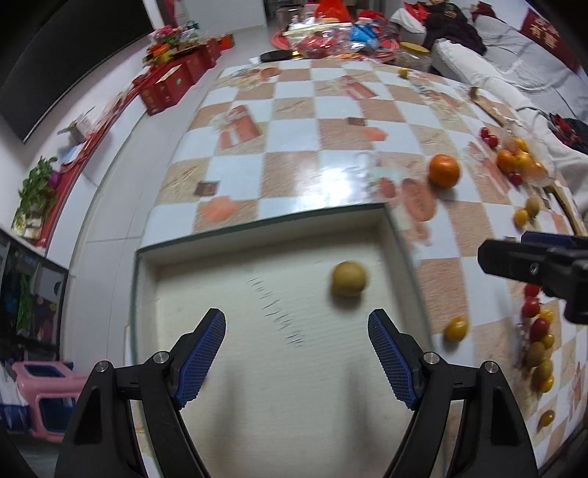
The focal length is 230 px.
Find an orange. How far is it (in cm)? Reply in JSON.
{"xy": [444, 170], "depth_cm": 18.3}
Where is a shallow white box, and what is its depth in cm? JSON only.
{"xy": [145, 279], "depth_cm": 16.6}
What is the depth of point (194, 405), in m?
0.14
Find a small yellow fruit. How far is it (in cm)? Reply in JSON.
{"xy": [456, 329], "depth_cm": 13.5}
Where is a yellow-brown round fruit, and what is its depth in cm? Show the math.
Location: (349, 279)
Endpoints: (330, 279), (368, 279)
Size in the image = 368 - 330 = 38 px
Actual size ≈ 2.6 cm
Depth = focal length × actual size / size in the image = 230 × 2.6 / 38 = 15.7 cm
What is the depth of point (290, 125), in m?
0.26
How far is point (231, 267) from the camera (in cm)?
18.1
